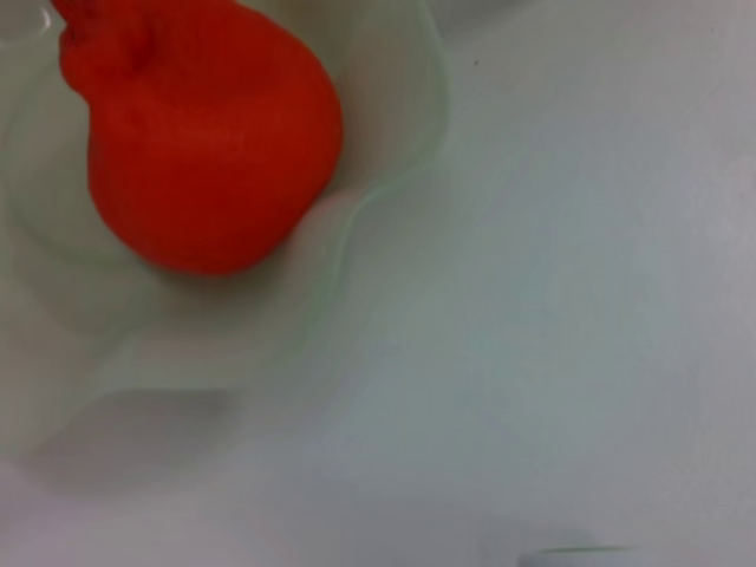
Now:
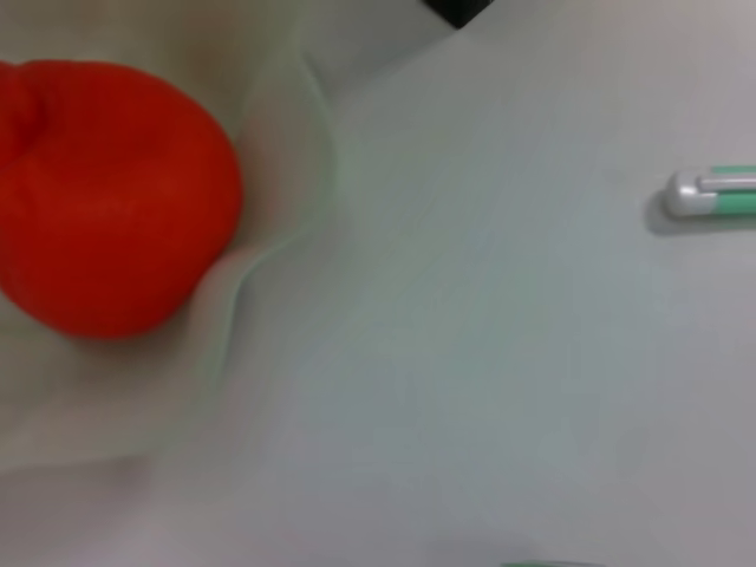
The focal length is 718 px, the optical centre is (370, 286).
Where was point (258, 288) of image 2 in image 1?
[344, 234]
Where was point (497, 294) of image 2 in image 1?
[592, 252]
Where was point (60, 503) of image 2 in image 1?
[144, 434]
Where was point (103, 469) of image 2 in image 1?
[187, 403]
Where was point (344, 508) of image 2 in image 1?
[425, 457]
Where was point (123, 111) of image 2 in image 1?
[228, 41]
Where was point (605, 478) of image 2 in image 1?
[698, 446]
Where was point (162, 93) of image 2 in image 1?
[266, 26]
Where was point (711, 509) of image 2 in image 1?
out of view
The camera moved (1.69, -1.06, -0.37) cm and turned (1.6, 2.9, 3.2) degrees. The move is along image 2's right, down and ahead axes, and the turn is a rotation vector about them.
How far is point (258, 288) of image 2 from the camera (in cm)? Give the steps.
Same point in image 1: (344, 234)
Lens distortion: small
Corrected for the turn = (344, 234) rotated by (-1.6, -2.9, -3.2) degrees = (305, 257)
Disparity in x = 305 - 258 = 47 px
Pixels from centre = 305 - 370 = -65 px
Depth = (focal length * move right - pixels from centre * move ahead) / disparity = (718 * 1.69 - (-65) * (-0.37)) / 47 = (1213.42 - 24.05) / 47 = 1189.37 / 47 = 25.3 cm
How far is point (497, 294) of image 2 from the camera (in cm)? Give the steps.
Same point in image 1: (592, 252)
Lens distortion: small
Corrected for the turn = (592, 252) rotated by (-1.6, -2.9, -3.2) degrees = (551, 261)
Disparity in x = 551 - 497 = 54 px
Pixels from centre = 551 - 370 = 181 px
Depth = (focal length * move right - pixels from centre * move ahead) / disparity = (718 * 1.69 - 181 * (-0.37)) / 54 = (1213.42 - (-66.97)) / 54 = 1280.39 / 54 = 23.7 cm
